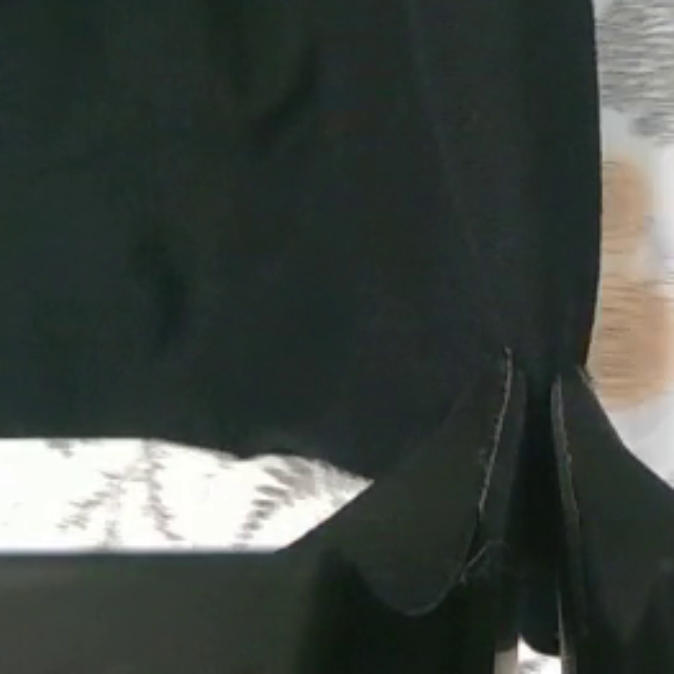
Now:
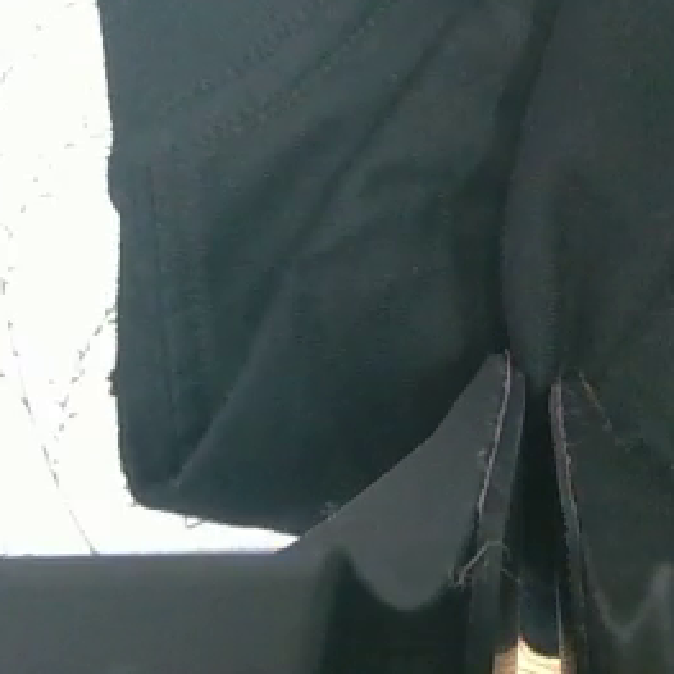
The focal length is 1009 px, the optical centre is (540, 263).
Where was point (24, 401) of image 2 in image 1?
out of view
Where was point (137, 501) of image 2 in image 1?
out of view
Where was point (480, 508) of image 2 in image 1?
on the gripper
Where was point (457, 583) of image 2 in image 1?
on the gripper
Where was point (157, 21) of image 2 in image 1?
out of view
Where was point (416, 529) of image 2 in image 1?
on the gripper
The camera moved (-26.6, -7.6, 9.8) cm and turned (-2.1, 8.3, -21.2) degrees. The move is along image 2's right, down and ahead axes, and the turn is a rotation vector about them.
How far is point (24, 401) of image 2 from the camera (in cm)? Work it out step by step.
Match in image 1: out of view, so can't triangulate
Depth ≈ 15.0 cm
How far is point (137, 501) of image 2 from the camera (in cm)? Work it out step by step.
Match in image 1: out of view, so can't triangulate
Depth ≈ 15.2 cm
